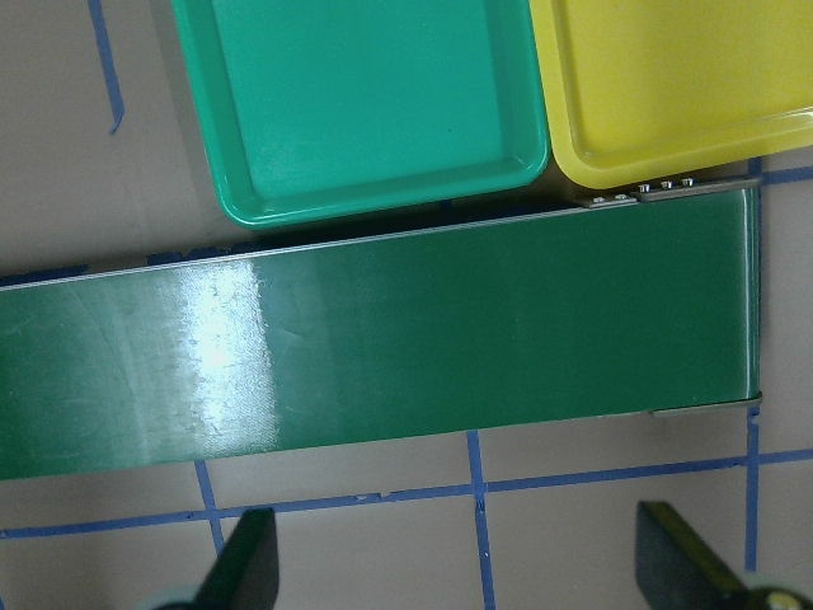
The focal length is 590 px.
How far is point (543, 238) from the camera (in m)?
0.401
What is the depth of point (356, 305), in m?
0.418
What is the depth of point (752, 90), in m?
0.435
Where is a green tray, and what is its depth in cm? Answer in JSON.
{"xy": [348, 107], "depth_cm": 44.8}
